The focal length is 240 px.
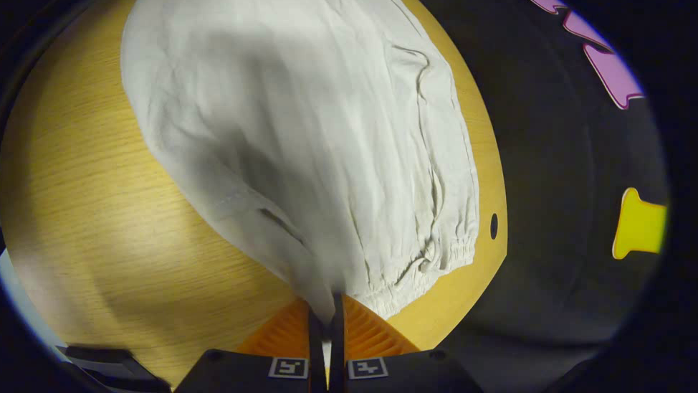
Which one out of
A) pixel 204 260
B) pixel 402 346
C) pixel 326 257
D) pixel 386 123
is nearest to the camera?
pixel 402 346

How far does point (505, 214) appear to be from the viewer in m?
0.47

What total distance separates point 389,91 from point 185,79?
16.3 cm

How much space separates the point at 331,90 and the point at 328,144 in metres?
0.05

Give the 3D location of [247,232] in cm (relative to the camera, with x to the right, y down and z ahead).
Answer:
(-4.9, 2.0, 10.4)

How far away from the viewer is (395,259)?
16.9 centimetres

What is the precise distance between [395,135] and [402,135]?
1.3 centimetres

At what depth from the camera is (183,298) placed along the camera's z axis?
0.282ft

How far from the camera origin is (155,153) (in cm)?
7.7

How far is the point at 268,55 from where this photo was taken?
11.1 cm

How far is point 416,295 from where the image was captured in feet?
0.64

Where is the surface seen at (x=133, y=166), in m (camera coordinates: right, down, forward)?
(-0.105, -0.018, 0.075)

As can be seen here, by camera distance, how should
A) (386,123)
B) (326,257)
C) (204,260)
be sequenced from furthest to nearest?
(386,123), (326,257), (204,260)

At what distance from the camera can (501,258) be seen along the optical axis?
453 millimetres

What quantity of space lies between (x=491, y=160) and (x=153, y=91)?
0.52 meters

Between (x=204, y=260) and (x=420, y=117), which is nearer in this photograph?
(x=204, y=260)

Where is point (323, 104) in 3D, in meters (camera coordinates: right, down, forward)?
(-0.015, -0.067, 0.137)

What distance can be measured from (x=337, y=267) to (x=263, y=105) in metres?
0.12

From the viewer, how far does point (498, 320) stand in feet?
1.42

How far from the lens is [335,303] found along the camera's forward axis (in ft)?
0.38

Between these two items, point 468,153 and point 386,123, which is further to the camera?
point 468,153

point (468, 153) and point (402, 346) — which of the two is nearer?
point (402, 346)

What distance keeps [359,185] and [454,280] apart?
0.23 meters
